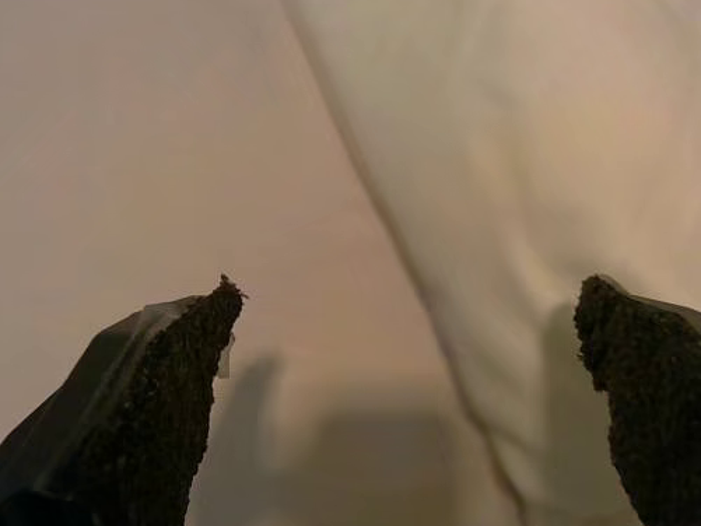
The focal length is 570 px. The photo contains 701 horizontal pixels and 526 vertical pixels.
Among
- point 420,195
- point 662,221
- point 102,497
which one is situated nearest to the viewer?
point 102,497

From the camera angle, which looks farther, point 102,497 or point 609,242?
point 609,242

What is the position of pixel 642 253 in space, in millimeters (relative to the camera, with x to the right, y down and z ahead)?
(60, -2, 118)

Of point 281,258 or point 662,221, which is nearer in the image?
point 662,221

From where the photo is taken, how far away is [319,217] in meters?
0.182

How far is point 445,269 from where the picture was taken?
5.96 inches

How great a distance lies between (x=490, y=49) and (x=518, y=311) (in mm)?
72

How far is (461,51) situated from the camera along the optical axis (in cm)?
15.9

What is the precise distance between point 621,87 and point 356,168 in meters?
0.083

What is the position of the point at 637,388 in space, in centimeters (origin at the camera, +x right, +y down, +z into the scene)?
(4.4, 1.9, 8.7)

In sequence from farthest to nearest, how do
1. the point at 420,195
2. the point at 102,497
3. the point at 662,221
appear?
1. the point at 420,195
2. the point at 662,221
3. the point at 102,497

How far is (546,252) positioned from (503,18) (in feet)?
0.227

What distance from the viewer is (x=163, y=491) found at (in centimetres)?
7.6

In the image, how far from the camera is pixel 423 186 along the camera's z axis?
0.160m

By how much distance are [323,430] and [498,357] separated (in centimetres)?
5.1

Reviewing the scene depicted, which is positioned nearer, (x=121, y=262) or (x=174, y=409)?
(x=174, y=409)

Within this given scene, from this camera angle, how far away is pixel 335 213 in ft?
0.598

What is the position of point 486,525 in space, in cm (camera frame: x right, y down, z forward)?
(3.3, 6.3, 13.8)

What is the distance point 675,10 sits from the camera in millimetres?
145

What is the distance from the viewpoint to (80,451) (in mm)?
61

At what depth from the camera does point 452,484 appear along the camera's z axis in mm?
143

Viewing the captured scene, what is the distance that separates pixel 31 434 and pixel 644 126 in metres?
0.131

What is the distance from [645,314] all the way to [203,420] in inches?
2.80
